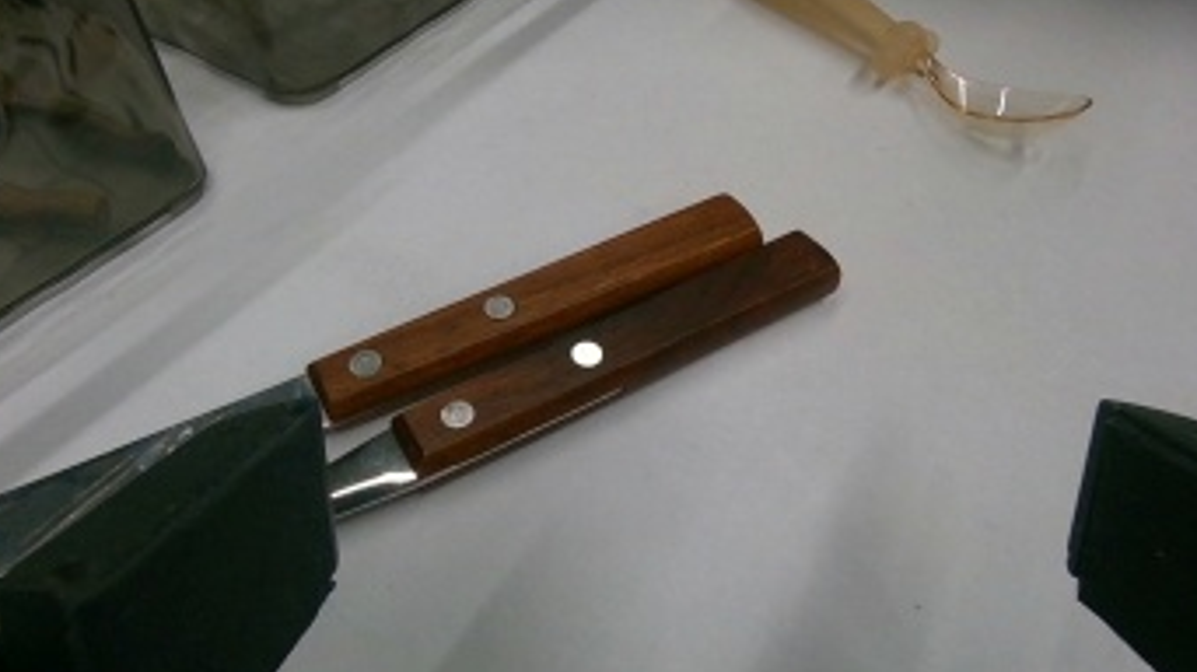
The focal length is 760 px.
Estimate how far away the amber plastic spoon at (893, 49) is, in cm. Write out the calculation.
Actual size ≈ 1.9 cm
Endpoints: (879, 79), (907, 23)
Size in pixels = sqrt((907 - 879)^2 + (79 - 23)^2) = 63 px
Depth = focal length * actual size / size in pixels = 760 * 1.9 / 63 = 22.9 cm
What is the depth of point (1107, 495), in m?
0.079
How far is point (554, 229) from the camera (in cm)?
17.7
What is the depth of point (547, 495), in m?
0.136
